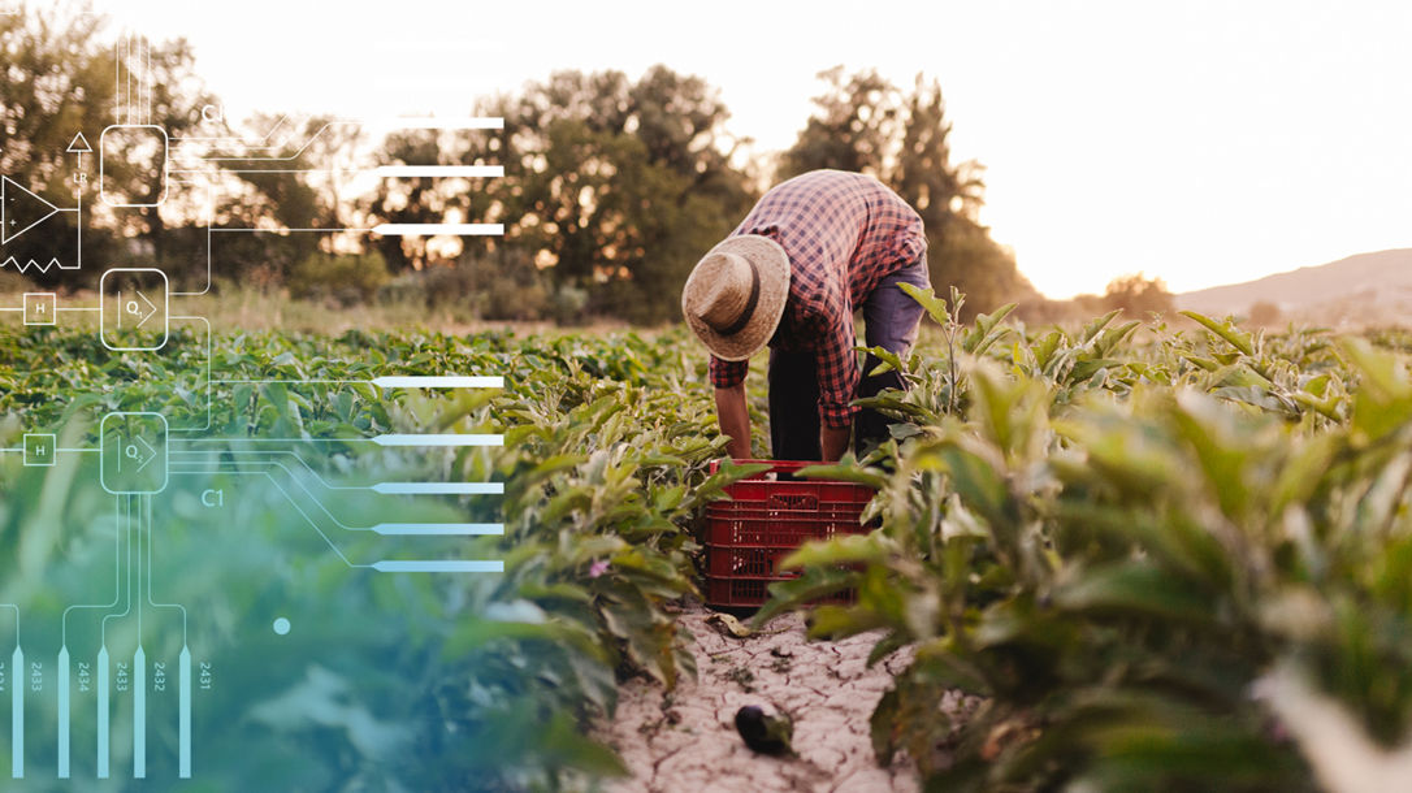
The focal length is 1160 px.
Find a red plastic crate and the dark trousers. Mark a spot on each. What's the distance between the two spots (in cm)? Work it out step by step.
Red plastic crate: at (772, 529), depth ~ 284.8 cm
Dark trousers: at (804, 378), depth ~ 360.9 cm
Offset in the image plane ~ 40.9 cm
Depth offset = 360.9 - 284.8 = 76.1 cm
Total distance = sqrt(offset in the image plane**2 + depth offset**2) = sqrt(40.9**2 + 76.1**2) = 86.4 cm
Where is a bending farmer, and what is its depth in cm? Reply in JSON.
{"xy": [809, 310], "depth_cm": 316.9}
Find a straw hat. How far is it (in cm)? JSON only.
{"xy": [737, 295], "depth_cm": 296.7}
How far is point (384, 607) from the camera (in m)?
1.781
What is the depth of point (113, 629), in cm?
173.1
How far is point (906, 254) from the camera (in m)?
3.563
